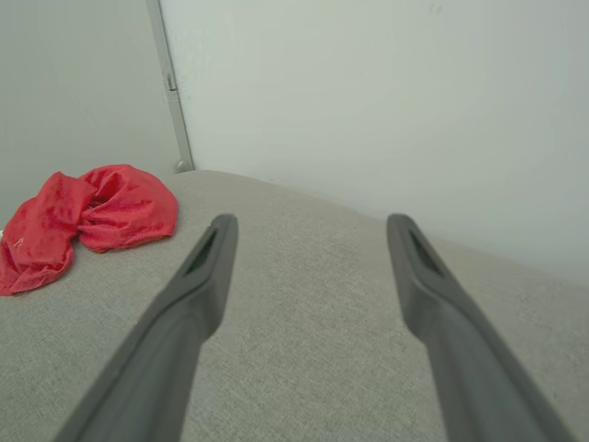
Operator: Which object, the spot at [369, 67] or the garment seen at [80, 222], has more distance to the camera?
Robot: The spot at [369, 67] is farther.
Operator: Is the spot at [418, 83] located more distant from the camera compared to the spot at [111, 36]?
Robot: no
Operator: How far is the spot at [564, 44] from me, looking through this camera?
Robot: 42.0 cm or so.
